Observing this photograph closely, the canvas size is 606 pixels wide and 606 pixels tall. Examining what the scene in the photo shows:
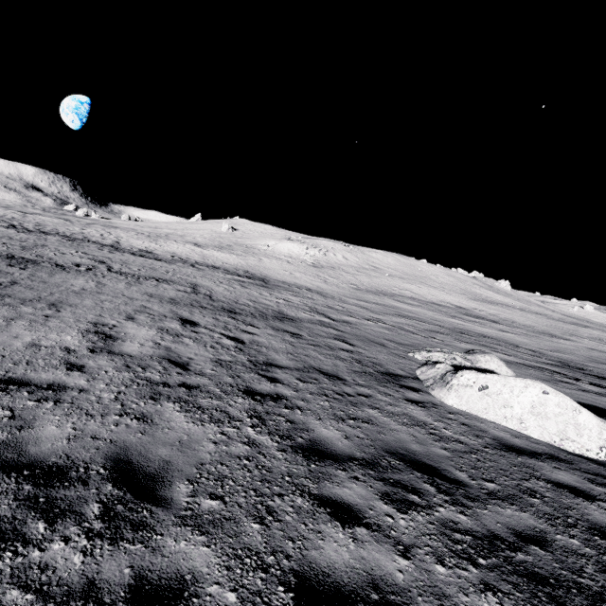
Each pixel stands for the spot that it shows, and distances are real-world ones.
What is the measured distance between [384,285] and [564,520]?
42.7 metres

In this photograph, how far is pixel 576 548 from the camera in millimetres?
3570

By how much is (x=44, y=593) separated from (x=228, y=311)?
12068mm

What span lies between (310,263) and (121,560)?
1936 inches

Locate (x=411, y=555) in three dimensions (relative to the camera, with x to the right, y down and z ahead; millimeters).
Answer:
(1108, 2578, 3096)

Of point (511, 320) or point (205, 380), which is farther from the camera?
point (511, 320)

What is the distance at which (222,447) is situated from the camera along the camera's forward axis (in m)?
4.46

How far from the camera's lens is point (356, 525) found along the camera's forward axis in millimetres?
3367

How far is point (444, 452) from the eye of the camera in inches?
214

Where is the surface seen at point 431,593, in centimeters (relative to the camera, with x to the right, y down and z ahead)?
(115, 261, 272)

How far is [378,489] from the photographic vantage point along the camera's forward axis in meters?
4.08

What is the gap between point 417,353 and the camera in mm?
12922

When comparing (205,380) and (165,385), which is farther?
(205,380)

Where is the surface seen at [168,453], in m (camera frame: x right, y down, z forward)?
(-1.83, 2.04, 4.12)

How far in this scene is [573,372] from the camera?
1603cm

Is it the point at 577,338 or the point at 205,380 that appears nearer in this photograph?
the point at 205,380

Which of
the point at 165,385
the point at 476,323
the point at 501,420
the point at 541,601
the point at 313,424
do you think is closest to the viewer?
the point at 541,601

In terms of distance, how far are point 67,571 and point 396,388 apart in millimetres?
7552

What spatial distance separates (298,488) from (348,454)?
1278 millimetres

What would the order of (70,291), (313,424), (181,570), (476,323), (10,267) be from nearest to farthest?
(181,570), (313,424), (70,291), (10,267), (476,323)

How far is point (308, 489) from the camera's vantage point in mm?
3850

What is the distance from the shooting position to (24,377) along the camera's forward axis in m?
5.42

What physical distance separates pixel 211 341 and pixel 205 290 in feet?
31.3
